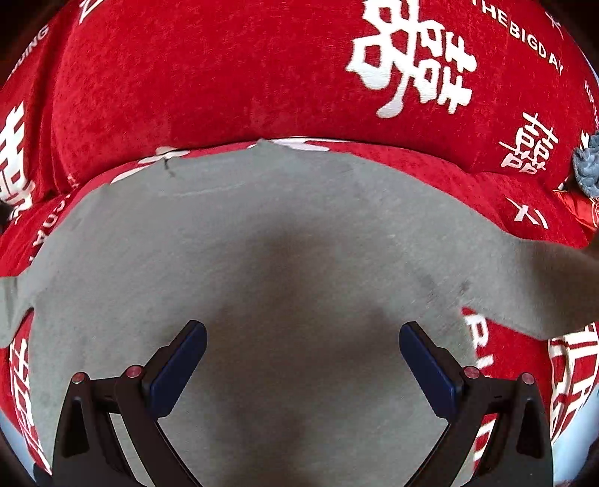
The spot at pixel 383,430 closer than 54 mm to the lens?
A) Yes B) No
B
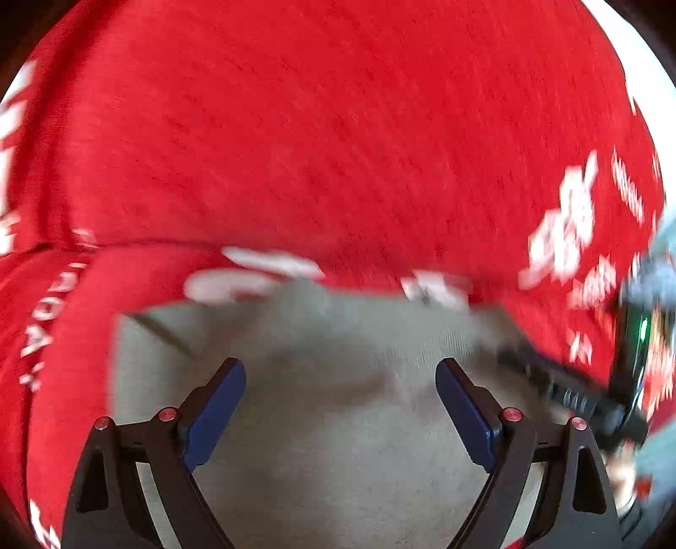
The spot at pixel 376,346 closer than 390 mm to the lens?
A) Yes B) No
A
